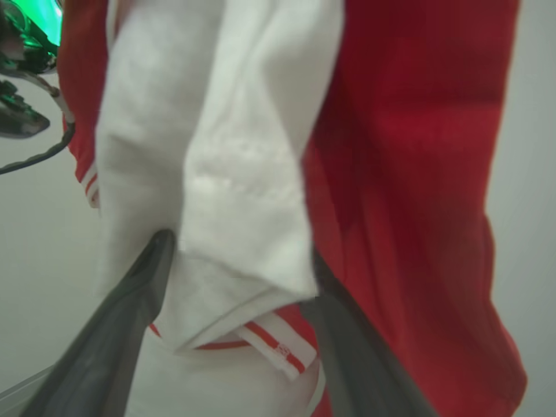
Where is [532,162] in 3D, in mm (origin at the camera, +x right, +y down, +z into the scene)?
(300, -54, 372)

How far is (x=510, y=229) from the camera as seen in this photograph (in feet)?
1.326

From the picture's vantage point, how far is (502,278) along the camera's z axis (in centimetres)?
42.3

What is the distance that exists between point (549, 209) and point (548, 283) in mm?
97

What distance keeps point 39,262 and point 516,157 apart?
2.505 feet

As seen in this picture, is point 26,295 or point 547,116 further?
point 26,295

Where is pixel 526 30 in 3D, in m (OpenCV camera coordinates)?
(0.269, -0.192, 0.343)

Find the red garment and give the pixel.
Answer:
[391,145]

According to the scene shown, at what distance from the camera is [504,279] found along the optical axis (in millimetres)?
422

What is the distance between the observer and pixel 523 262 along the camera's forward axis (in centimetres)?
40.2

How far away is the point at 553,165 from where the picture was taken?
359 mm

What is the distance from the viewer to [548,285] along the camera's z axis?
38.8 centimetres

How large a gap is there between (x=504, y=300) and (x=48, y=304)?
759 mm

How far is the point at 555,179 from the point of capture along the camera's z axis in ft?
1.183

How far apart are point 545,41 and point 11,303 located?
0.856 meters

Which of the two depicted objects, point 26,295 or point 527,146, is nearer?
point 527,146

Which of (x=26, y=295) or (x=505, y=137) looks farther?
(x=26, y=295)

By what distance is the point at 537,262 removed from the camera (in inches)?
15.41
